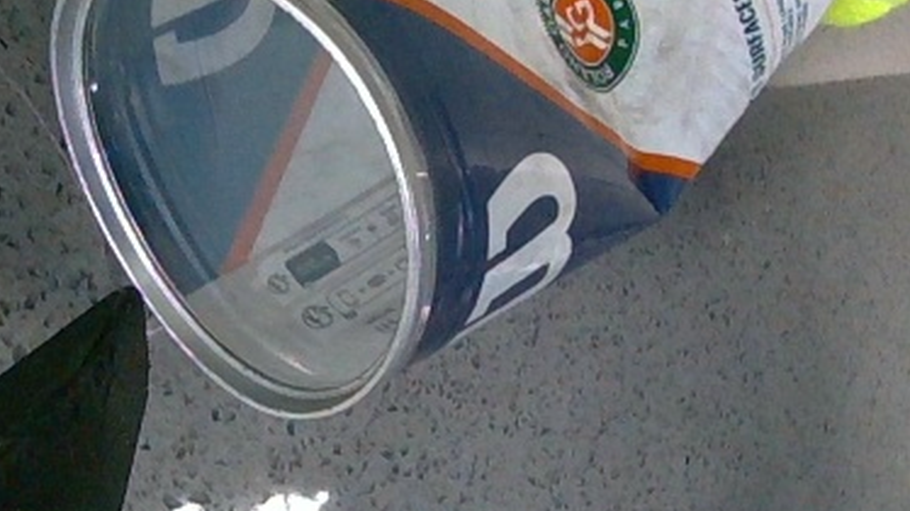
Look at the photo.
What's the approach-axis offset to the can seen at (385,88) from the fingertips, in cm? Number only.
3.3
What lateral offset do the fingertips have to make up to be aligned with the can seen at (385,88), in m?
left 0.017
